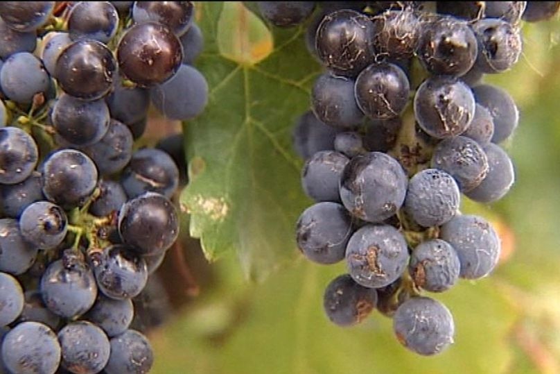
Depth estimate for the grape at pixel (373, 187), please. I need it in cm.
28 cm
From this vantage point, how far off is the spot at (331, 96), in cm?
29 cm
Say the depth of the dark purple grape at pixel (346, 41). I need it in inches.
11 in
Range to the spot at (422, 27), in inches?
11 in
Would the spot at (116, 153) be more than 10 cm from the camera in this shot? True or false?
true
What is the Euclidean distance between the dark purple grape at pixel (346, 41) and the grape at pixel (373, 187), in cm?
3 cm
